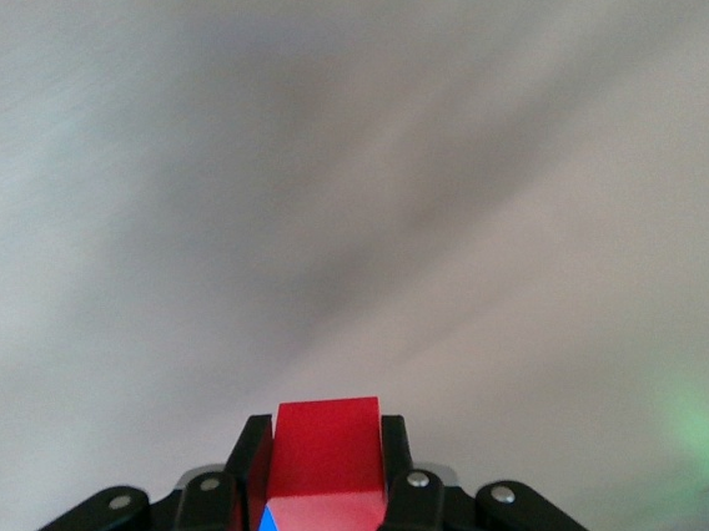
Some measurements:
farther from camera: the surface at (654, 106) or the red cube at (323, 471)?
Looks like the surface at (654, 106).
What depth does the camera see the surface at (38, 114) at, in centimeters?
Maybe 18.5 cm.
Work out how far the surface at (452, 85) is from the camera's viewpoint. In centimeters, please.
Depth: 18.6 cm.
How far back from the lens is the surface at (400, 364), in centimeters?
Depth: 31.0 cm.
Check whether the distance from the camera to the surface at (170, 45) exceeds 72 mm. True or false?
true
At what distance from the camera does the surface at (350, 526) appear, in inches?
5.8 in or so.
